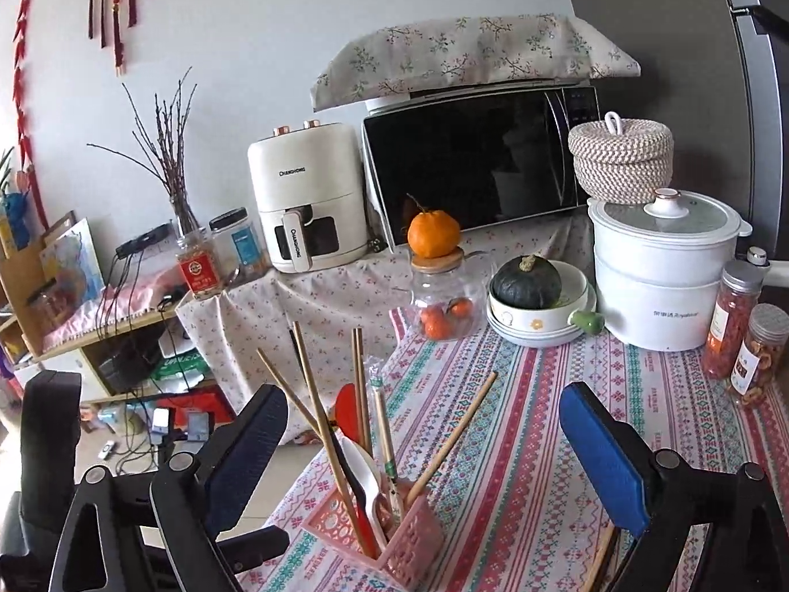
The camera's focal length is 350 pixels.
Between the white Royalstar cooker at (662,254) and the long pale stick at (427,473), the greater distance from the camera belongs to the white Royalstar cooker.
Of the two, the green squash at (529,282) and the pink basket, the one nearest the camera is the pink basket.
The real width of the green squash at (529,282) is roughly 10.2 cm.
